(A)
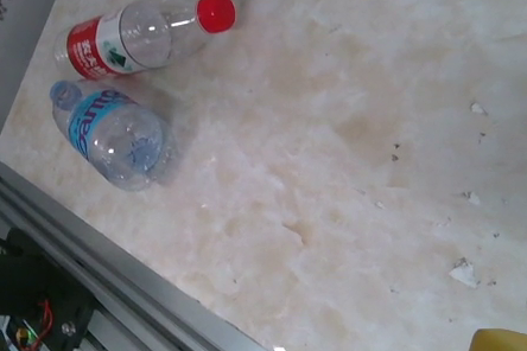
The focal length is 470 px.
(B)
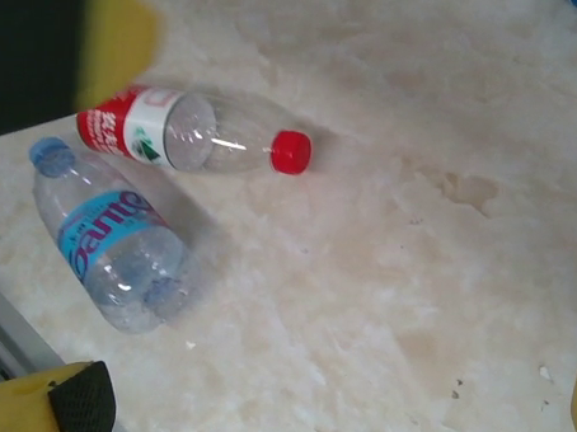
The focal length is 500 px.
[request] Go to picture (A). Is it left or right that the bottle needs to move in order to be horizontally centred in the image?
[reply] Right
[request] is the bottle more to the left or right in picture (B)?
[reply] Left
